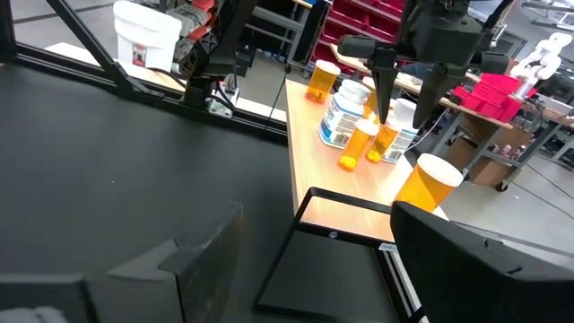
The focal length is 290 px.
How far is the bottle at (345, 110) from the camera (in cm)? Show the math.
Real span ≈ 9.0 cm
Edges: (328, 145), (359, 83)
Span in the image = √((359 - 328)² + (145 - 83)²) = 69 px
Distance from the camera = focal length × real span / span in the image = 290 × 9.0 / 69 = 37.8 cm
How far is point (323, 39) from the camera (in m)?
3.947
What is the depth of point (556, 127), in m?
2.908
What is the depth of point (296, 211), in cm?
26.9
